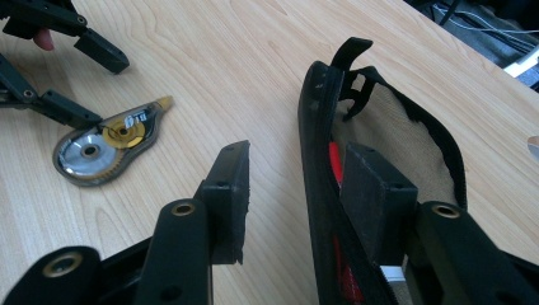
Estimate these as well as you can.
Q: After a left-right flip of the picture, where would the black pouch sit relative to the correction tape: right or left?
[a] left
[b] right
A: a
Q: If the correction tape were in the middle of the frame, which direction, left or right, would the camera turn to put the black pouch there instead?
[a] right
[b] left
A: a
